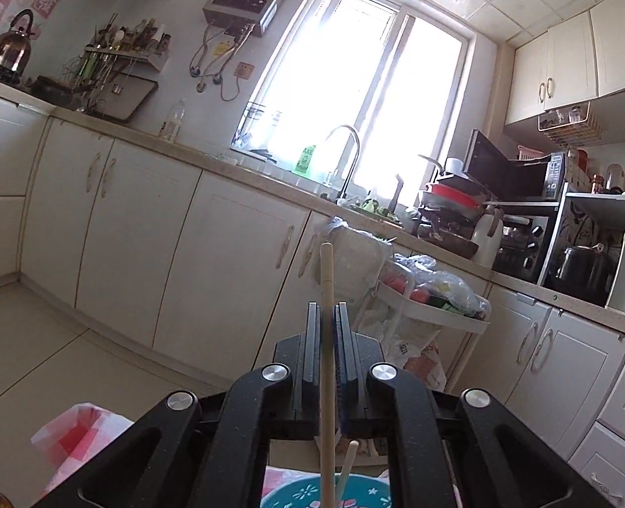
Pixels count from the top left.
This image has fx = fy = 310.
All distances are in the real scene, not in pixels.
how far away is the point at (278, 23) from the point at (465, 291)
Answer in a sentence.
From the point at (465, 291) to the point at (278, 23) it is 1.60 metres.
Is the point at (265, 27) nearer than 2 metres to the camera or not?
yes
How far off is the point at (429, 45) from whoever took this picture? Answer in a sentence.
From the viewpoint of this photo, the point at (429, 45) is 1.53 metres away.
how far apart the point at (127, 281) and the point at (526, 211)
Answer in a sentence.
In the real scene, the point at (127, 281) and the point at (526, 211) are separated by 1.66 metres, point to point.
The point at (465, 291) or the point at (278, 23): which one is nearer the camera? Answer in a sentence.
Looking at the point at (465, 291) and the point at (278, 23), the camera sits closer to the point at (465, 291).
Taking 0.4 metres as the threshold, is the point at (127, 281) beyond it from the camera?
yes
